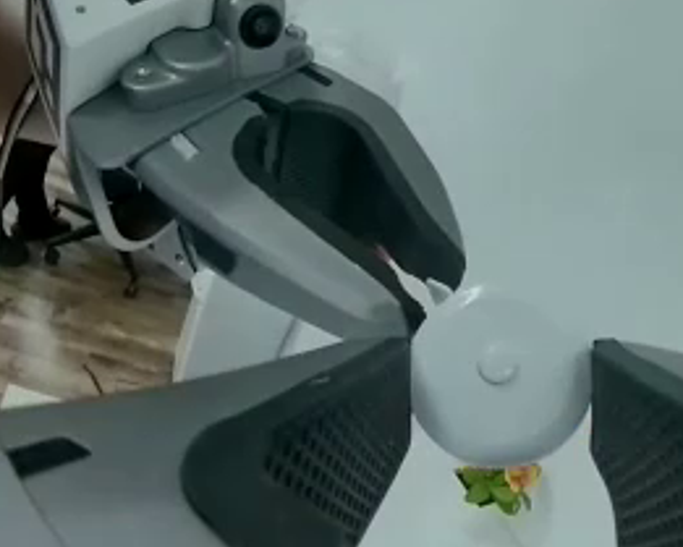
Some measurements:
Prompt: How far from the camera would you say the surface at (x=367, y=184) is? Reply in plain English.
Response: The surface at (x=367, y=184) sits about 16.4 centimeters away.

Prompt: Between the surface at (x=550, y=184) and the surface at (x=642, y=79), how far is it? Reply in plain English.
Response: Roughly 22.4 centimeters in a straight line.

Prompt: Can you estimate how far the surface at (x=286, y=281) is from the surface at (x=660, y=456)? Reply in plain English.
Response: Approximately 10.5 centimeters.

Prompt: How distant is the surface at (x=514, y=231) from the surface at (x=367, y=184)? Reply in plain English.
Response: They're about 51.6 centimeters apart.

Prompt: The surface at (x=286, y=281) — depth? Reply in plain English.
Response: 12.5 centimeters or so.

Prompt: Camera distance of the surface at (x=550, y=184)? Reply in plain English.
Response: Roughly 54.8 centimeters from the viewpoint.

